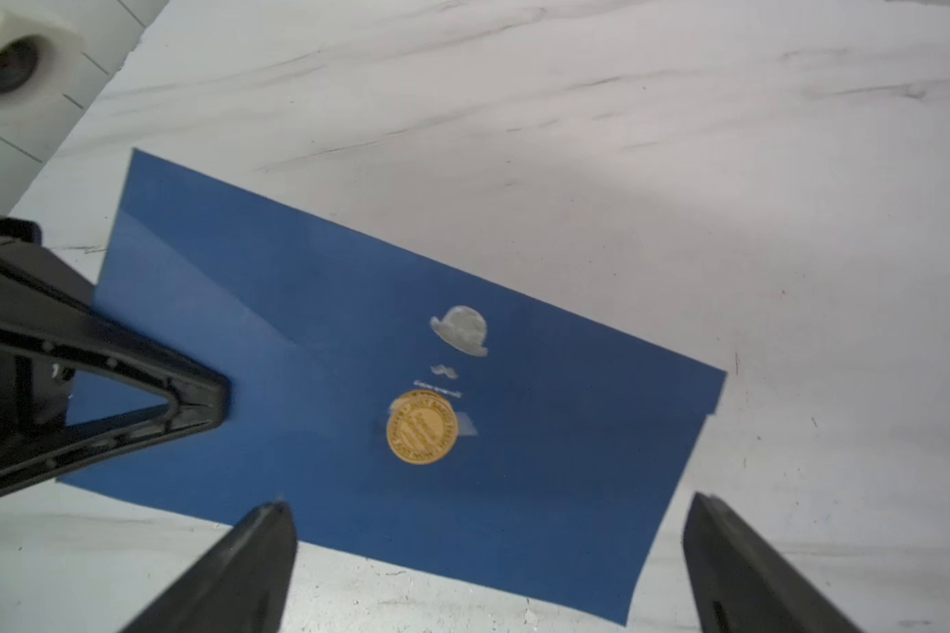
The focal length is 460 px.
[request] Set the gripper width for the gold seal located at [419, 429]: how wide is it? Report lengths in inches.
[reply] around 0.9 inches
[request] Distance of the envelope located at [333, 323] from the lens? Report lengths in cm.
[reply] around 14.6 centimeters
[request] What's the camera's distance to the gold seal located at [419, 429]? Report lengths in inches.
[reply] around 6.0 inches
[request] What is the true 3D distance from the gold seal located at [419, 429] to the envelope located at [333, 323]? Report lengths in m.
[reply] around 0.043 meters
